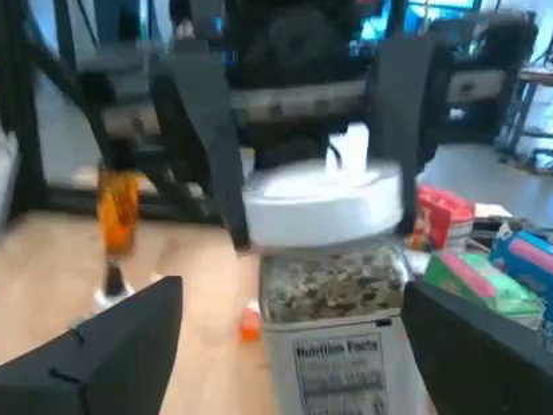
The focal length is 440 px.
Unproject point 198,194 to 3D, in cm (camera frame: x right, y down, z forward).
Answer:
(-11.0, -1.8, 60.9)

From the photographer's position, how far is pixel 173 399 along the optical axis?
0.328 m

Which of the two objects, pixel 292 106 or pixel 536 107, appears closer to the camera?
pixel 292 106

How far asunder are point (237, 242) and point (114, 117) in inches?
3.91

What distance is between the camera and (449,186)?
3.517 metres

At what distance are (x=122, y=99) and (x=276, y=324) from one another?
12.4cm

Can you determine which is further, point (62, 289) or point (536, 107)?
point (536, 107)

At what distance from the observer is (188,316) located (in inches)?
16.59

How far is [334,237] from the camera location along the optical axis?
11.3 cm

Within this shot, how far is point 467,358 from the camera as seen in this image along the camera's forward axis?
0.080 metres

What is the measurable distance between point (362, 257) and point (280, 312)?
2.6 centimetres

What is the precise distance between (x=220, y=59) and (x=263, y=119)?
0.039m

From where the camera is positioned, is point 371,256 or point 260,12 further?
point 260,12

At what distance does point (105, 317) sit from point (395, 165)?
9.5 cm

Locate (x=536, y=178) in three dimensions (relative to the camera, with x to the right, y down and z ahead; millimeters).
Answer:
(2306, -254, 3936)

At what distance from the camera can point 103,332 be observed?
7.1cm

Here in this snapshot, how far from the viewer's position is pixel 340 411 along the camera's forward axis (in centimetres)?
11.5

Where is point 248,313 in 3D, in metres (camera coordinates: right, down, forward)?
(-0.027, 0.102, 0.414)

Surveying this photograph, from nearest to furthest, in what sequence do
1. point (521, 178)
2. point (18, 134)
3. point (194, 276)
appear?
1. point (194, 276)
2. point (18, 134)
3. point (521, 178)

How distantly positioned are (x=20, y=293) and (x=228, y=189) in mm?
390

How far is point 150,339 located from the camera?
3.21 inches

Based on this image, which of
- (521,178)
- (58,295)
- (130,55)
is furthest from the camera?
(521,178)

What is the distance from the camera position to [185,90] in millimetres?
158
